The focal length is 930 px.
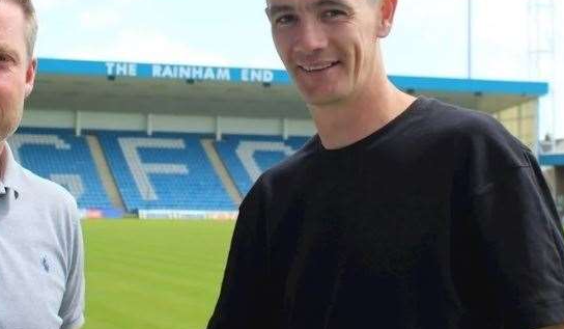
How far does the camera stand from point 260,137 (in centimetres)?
5824

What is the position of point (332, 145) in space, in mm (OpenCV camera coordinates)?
(127, -48, 2380)

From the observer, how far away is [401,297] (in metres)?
2.19

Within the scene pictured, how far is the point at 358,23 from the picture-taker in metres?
2.36

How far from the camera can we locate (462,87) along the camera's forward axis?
2089 inches

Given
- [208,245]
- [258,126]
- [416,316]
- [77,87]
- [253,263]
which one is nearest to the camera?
[416,316]

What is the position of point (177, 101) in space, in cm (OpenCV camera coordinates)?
(-609, -370, 5409)

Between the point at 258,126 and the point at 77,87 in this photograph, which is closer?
the point at 77,87

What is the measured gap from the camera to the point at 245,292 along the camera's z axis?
8.50 feet

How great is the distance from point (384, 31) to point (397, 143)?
0.37m

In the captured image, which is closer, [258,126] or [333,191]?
[333,191]

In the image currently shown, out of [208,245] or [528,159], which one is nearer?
[528,159]

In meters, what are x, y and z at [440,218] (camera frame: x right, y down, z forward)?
(0.37, 0.13, 2.20)

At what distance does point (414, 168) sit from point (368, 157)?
0.38 ft

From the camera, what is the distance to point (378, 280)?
2.20 m

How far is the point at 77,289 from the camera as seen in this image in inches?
105

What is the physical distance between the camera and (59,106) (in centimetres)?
5378

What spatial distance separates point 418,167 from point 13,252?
1022 millimetres

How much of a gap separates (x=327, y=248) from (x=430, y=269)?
0.25m

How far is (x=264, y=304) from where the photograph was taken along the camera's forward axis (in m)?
2.58

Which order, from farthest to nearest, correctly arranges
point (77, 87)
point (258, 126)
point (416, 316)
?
point (258, 126)
point (77, 87)
point (416, 316)

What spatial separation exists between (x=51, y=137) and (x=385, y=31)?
52.2m

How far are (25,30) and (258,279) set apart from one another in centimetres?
92
